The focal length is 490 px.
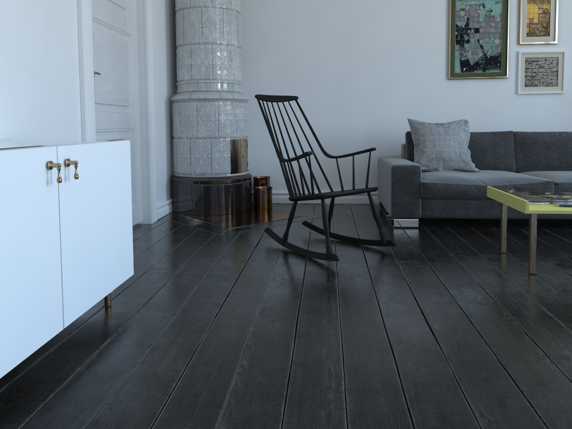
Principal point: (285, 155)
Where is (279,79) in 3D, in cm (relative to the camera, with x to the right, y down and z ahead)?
(-7, -76, 489)

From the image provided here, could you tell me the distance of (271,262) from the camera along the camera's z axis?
2.85 m

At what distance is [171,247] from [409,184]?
5.86 ft

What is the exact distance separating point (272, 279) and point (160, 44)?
2575mm

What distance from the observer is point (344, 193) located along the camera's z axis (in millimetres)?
2895

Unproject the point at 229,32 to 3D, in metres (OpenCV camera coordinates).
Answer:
(-0.50, -1.10, 4.38)

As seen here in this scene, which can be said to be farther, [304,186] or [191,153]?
[304,186]

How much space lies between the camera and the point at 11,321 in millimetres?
1370

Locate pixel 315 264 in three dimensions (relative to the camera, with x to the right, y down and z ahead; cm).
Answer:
(17, 62, 279)

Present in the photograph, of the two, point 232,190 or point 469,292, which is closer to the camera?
point 469,292

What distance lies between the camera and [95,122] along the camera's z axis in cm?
319

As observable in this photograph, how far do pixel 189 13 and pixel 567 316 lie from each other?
3586 millimetres

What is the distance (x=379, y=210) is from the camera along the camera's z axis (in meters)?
4.52

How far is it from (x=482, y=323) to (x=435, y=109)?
10.2 feet

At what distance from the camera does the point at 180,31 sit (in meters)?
4.39

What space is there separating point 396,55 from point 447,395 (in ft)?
12.4

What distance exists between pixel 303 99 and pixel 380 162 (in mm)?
1022

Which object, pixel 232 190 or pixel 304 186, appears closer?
pixel 232 190

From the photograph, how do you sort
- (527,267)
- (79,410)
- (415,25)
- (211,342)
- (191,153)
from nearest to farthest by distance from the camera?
(79,410), (211,342), (527,267), (191,153), (415,25)

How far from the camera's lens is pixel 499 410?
1.37 metres

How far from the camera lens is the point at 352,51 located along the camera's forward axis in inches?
190

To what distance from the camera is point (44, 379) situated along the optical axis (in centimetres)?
155

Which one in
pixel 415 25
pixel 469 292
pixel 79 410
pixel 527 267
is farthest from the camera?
pixel 415 25
